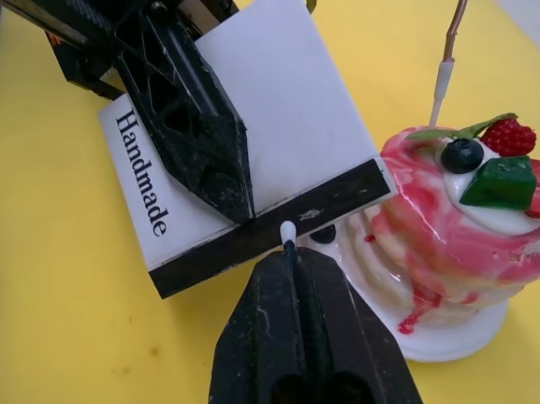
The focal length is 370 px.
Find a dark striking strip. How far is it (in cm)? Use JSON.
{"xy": [360, 186], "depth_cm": 10.6}
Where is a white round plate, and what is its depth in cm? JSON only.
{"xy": [457, 341], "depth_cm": 17.6}
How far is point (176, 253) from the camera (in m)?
0.123
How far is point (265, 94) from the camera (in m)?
0.114
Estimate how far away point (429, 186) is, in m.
0.145
